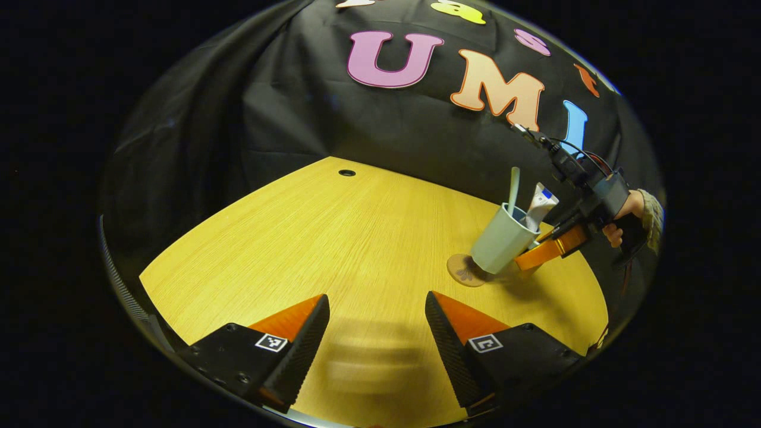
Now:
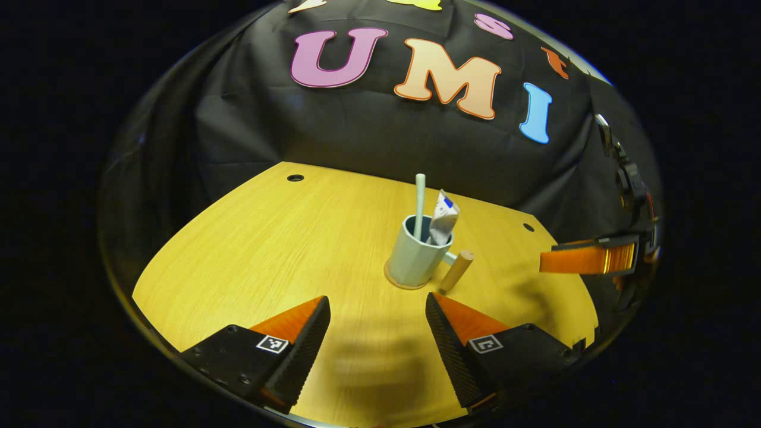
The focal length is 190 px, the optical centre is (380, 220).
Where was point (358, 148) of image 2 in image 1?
[410, 150]
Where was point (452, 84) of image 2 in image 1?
[503, 97]
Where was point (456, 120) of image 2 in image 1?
[504, 133]
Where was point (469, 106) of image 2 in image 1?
[517, 120]
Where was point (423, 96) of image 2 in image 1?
[477, 106]
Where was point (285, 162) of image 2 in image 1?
[333, 157]
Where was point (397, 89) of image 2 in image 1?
[453, 97]
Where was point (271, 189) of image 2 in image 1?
[322, 181]
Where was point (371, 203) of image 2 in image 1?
[424, 204]
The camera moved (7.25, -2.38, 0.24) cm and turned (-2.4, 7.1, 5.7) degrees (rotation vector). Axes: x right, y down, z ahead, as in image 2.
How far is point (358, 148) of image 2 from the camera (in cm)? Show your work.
Same point in image 1: (410, 150)
Lens distortion: too large to triangulate
Estimated depth ≈ 57.5 cm
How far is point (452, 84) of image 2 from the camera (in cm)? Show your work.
Same point in image 1: (503, 97)
Lens distortion: too large to triangulate
Estimated depth ≈ 41.3 cm
